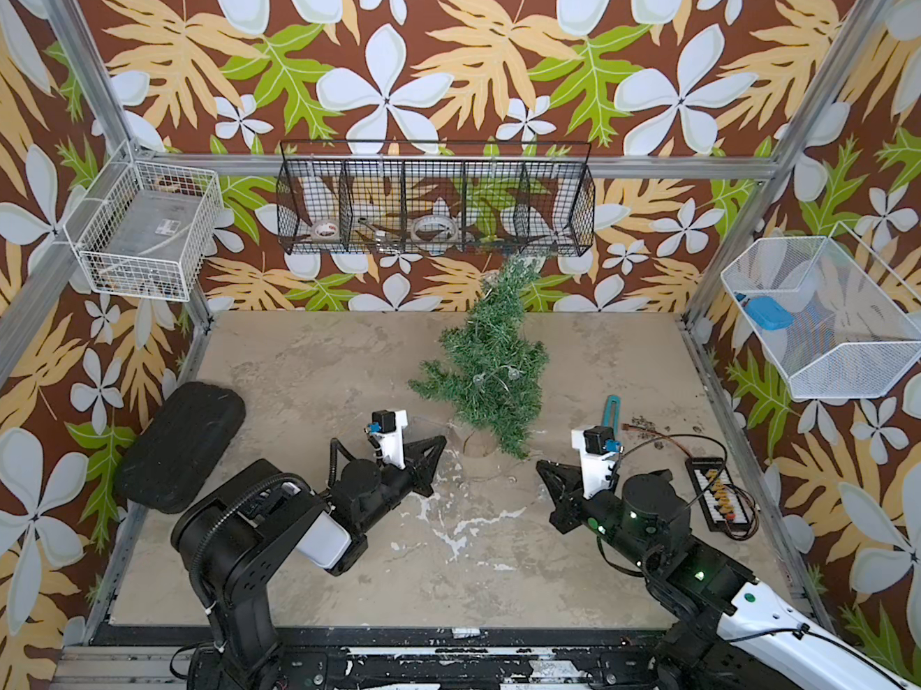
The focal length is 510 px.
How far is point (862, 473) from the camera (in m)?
0.78
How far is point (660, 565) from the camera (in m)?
0.59
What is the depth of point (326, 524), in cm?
61.9
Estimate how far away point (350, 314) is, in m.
1.26
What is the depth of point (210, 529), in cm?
46.3
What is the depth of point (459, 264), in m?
1.15
